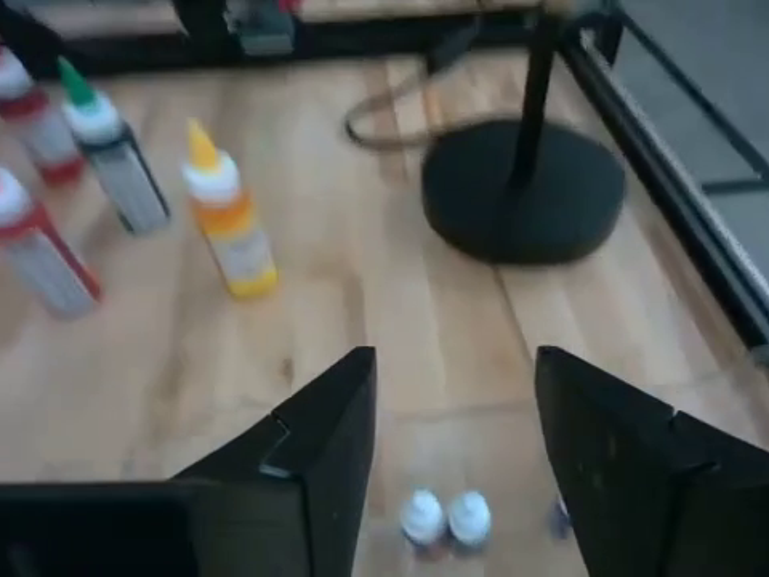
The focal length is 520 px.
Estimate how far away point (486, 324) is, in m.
0.330
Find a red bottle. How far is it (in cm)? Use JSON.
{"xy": [26, 111], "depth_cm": 37.4}
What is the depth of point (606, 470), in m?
0.075
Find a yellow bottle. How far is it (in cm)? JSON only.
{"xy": [221, 202], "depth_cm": 28.4}
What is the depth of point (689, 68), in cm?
222.1
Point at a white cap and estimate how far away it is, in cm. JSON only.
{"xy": [422, 510], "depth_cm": 21.9}
